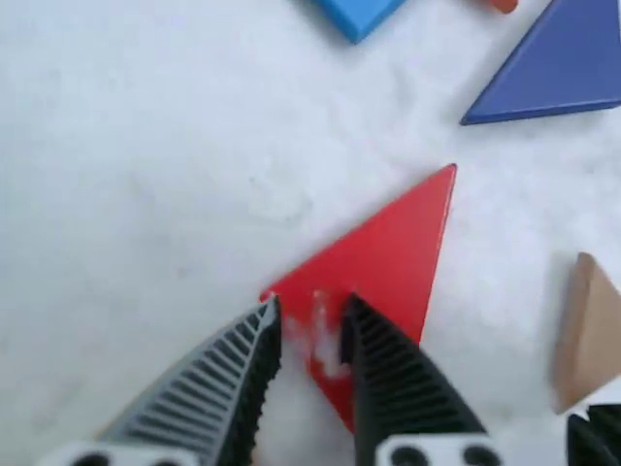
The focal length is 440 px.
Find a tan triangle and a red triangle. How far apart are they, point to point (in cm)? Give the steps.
Tan triangle: pixel (587, 361), depth ~ 12.5 cm
Red triangle: pixel (384, 261), depth ~ 12.4 cm
Difference in the image plane ~ 6.4 cm
Depth difference = 12.5 - 12.4 = 0.1 cm
Distance = sqrt(difference in the image plane**2 + depth difference**2) = sqrt(6.4**2 + 0.1**2) = 6.4 cm
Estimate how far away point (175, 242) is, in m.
0.124
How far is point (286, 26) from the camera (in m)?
0.114
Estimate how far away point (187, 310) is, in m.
0.127
